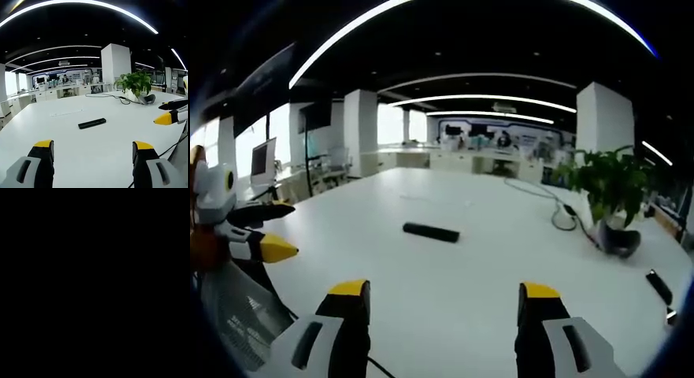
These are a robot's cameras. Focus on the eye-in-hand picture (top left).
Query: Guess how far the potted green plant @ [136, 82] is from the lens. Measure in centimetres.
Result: About 66.0 cm
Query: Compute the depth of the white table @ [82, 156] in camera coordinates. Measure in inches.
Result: About 8.3 in
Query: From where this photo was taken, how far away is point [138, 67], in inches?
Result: About 170.8 in
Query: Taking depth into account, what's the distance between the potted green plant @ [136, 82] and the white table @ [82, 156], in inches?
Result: About 27.0 in
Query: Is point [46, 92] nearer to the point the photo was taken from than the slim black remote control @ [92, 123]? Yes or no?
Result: No
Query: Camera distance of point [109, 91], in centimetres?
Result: About 349.3 cm
